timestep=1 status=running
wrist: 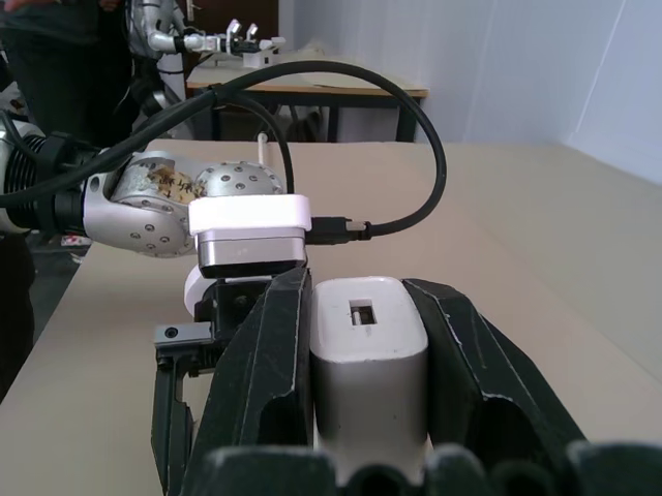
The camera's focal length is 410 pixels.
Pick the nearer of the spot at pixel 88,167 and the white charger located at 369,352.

The white charger located at 369,352

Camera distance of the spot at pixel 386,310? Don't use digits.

Eighty-three millimetres

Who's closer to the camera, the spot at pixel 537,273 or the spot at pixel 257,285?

The spot at pixel 257,285

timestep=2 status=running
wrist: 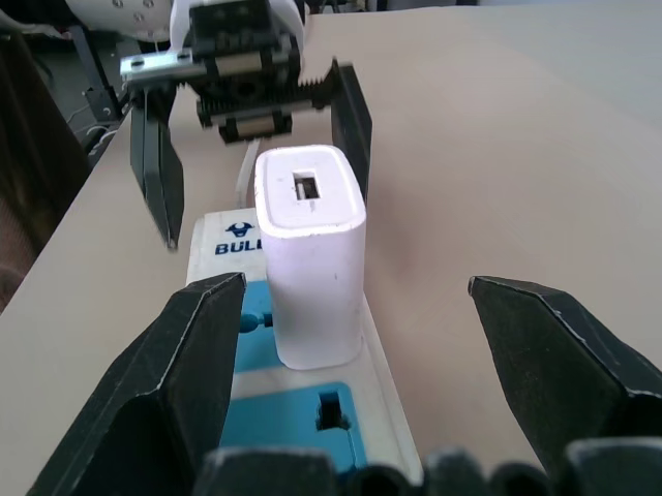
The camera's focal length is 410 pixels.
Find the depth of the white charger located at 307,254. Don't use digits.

Eighty-eight millimetres

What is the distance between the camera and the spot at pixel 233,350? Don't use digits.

One hundred three millimetres

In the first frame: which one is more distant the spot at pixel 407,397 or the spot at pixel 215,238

The spot at pixel 215,238

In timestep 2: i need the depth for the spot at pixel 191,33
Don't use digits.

One hundred sixty-two millimetres

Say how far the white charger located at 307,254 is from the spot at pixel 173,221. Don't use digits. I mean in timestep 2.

Eighty-two millimetres

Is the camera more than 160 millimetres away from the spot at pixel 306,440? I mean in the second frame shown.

No

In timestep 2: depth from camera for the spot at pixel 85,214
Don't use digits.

Two hundred eighteen millimetres

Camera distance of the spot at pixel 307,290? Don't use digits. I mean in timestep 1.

Eighty-six millimetres

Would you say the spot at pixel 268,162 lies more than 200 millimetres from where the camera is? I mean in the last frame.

No

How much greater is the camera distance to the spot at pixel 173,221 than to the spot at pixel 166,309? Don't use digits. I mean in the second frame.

Seventy-five millimetres

